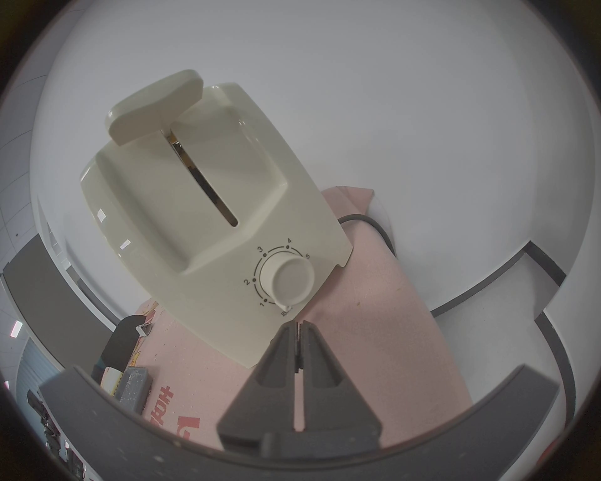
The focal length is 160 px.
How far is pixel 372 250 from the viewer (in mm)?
130

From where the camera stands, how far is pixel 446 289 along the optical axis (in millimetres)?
468

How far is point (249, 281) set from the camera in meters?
0.09

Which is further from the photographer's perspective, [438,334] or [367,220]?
[367,220]

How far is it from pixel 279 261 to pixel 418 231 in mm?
425

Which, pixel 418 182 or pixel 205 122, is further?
pixel 418 182

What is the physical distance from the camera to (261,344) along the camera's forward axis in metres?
0.09

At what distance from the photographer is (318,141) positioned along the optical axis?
283 mm

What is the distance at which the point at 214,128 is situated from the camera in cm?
7.3

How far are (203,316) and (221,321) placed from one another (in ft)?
0.03

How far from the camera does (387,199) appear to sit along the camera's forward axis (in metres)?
0.33

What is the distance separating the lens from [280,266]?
0.08 metres

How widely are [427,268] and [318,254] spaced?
0.50m

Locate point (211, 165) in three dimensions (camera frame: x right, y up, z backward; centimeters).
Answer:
(-4.7, 3.9, -7.5)

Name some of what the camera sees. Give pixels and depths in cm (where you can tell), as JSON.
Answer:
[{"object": "dial", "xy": [287, 279], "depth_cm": 8.5}, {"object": "raised lever", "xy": [155, 106]}]

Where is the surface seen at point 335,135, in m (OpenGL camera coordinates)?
(0.066, 0.199, -0.273)

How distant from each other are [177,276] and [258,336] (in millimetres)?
59

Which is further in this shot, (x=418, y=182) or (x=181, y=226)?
(x=418, y=182)
